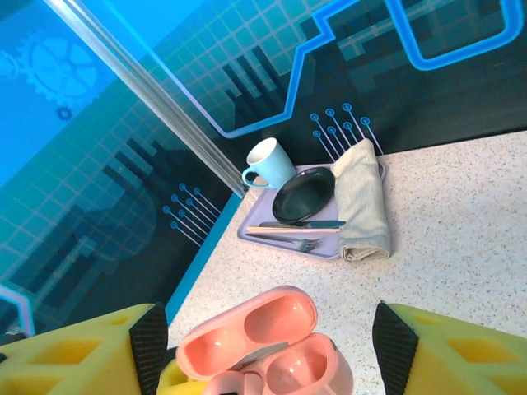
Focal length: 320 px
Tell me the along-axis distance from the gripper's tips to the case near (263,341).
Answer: 2 centimetres.
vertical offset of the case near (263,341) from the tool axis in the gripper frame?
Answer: Down by 3 centimetres.
